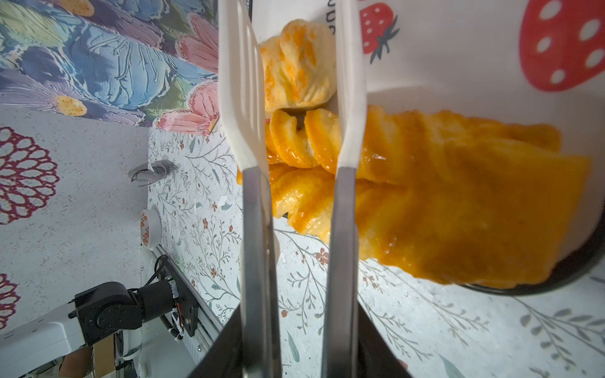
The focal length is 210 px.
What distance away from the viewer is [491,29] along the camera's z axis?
0.116 meters

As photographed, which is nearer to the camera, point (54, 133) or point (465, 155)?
point (465, 155)

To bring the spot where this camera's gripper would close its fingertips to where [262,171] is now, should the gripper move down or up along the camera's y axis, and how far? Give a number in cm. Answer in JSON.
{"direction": "up", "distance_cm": 5.5}

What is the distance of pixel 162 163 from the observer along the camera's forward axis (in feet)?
1.629

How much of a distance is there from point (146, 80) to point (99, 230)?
1.912 ft

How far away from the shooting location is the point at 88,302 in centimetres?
34.0

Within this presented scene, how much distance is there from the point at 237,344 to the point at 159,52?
256mm

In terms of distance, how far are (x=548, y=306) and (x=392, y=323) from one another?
8.8cm

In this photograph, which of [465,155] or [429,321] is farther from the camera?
[429,321]

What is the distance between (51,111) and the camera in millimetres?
214

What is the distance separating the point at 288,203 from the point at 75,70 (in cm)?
23.0

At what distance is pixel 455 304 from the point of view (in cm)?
13.4

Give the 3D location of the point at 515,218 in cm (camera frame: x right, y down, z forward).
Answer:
(8.3, 1.3, 8.2)

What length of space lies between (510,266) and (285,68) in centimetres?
17.0

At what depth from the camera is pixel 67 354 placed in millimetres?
321

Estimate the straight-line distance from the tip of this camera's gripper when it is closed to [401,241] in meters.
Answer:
0.061

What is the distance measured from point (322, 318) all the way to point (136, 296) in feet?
1.281

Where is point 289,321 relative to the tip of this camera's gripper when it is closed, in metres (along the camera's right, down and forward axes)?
(-0.012, 0.092, 0.140)

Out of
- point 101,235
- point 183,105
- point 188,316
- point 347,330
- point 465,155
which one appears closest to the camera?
point 347,330

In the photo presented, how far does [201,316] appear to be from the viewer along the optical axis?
0.385 meters

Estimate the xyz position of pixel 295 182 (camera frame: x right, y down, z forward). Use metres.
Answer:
(-0.004, -0.001, 0.163)

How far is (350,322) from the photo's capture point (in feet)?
0.210

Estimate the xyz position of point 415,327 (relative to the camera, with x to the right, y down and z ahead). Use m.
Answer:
(0.082, 0.096, 0.151)

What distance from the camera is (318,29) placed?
0.149 metres

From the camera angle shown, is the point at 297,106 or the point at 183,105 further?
the point at 183,105

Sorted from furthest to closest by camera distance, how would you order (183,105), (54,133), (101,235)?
(101,235)
(54,133)
(183,105)

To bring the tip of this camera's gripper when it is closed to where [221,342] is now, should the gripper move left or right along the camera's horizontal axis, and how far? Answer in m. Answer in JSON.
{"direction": "left", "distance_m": 0.023}
